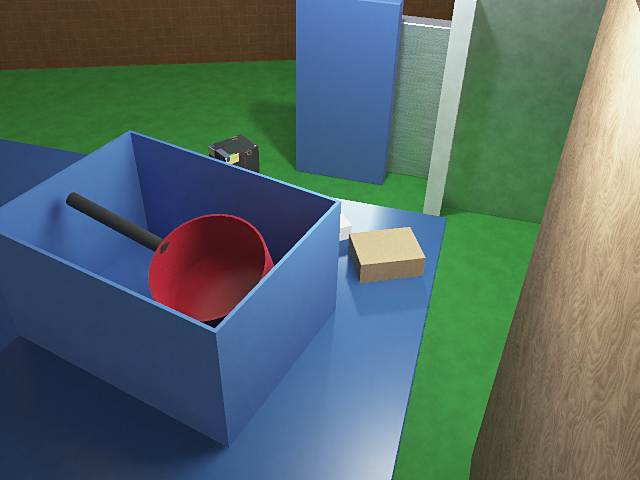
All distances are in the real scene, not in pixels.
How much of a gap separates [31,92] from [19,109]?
19.6 cm

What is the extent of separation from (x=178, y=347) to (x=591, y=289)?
19.02 inches

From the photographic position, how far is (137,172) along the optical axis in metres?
1.105

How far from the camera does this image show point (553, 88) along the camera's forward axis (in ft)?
7.242

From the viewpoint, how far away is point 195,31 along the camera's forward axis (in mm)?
3598

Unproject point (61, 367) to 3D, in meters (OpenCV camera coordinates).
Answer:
(-0.384, 0.189, 0.943)

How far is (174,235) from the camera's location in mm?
918

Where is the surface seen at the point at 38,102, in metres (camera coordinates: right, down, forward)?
(-1.455, -0.711, 3.279)

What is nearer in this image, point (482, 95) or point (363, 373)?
point (363, 373)

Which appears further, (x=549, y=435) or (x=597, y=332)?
(x=549, y=435)

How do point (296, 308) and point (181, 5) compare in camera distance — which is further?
point (181, 5)

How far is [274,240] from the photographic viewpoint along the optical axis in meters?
1.023

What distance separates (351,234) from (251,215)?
20.9 centimetres

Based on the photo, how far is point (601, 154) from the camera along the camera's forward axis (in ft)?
2.601

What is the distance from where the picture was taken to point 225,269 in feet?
3.198

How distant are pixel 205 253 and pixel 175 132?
86.97 inches

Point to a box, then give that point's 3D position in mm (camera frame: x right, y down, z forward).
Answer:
[385,254], at (113, 25, 1099)

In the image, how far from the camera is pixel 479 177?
8.180 ft
